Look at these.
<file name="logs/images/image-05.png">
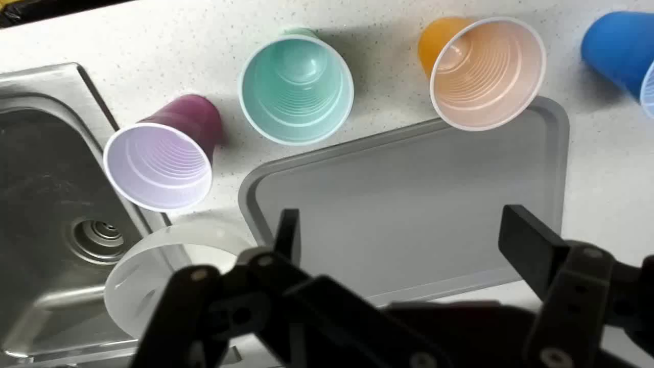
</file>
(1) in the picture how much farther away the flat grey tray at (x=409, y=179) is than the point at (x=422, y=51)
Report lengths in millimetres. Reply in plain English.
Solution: The flat grey tray at (x=409, y=179) sits 112 millimetres further back.
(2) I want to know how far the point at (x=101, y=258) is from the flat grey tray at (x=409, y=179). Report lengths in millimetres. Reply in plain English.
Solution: That's roughly 605 millimetres.
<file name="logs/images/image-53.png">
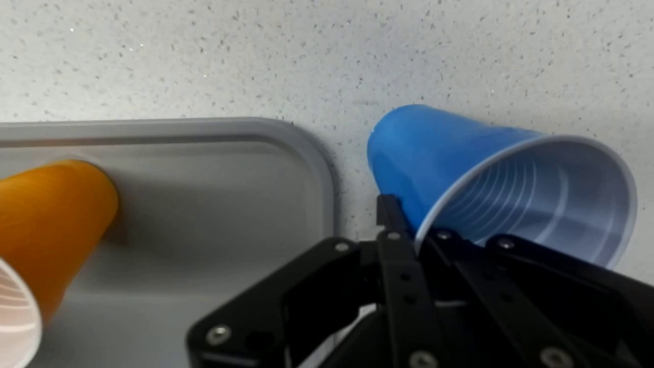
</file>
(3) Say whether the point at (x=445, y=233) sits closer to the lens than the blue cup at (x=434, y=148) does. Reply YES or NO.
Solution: YES
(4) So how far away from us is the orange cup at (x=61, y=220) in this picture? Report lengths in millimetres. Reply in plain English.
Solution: 203 millimetres from the camera.
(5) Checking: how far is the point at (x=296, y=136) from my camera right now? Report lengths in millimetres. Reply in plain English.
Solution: Maybe 251 millimetres.
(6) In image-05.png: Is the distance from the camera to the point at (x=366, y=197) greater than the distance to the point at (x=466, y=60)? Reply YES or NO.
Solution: YES
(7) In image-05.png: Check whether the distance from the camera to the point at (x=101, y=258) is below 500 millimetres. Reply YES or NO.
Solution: NO
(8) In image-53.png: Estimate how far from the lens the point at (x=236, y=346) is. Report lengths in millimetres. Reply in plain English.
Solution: It's roughly 80 millimetres from the lens.
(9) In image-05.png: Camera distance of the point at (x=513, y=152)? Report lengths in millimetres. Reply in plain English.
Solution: The point at (x=513, y=152) sits about 472 millimetres away.
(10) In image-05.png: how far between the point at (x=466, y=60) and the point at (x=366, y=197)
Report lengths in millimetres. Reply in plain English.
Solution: Close to 204 millimetres.
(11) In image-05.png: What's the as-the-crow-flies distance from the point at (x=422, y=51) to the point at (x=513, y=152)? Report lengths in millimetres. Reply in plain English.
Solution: They're about 193 millimetres apart.
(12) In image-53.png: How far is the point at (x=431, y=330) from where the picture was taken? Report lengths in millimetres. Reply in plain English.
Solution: 78 millimetres from the camera.
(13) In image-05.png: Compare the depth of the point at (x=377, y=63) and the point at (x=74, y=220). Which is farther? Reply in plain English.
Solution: Probably the point at (x=74, y=220).
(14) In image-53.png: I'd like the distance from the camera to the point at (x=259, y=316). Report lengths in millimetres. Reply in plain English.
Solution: Maybe 89 millimetres.
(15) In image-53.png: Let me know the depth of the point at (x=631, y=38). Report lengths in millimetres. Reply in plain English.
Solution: That's 255 millimetres.
